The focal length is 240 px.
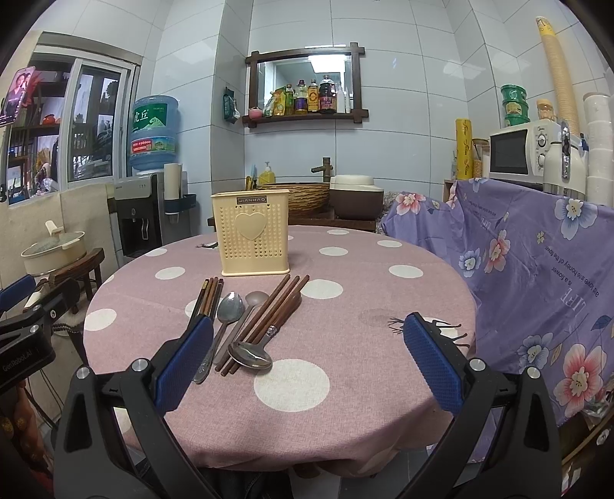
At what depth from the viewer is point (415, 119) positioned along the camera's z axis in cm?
118.5

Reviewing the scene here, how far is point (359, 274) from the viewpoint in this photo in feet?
1.464

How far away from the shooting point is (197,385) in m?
0.182

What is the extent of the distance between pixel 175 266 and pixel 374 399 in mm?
483

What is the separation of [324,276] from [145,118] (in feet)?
3.659

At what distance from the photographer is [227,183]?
4.125 feet

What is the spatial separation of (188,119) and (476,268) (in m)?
1.557

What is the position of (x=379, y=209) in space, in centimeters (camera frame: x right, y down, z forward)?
(30.4, -16.2, 96.2)

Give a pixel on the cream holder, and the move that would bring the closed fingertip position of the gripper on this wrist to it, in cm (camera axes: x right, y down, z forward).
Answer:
(251,234), offset (-10.2, -6.0, 28.9)

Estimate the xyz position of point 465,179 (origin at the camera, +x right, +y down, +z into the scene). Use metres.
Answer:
(0.854, -0.366, 1.031)

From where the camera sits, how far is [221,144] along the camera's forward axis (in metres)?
1.146

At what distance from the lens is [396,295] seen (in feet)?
1.168

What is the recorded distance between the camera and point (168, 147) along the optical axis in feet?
3.117

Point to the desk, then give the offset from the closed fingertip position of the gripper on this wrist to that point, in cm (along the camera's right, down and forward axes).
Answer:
(345, 392), offset (3.4, 9.5, 5.5)

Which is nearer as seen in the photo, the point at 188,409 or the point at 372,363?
the point at 188,409

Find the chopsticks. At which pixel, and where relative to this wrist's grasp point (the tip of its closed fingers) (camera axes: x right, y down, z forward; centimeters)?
(209, 298), offset (-15.4, 4.2, 21.2)

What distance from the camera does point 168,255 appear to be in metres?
0.556

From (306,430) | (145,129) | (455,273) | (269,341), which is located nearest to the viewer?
(306,430)

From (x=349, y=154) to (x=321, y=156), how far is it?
0.568 feet

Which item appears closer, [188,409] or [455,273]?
[188,409]
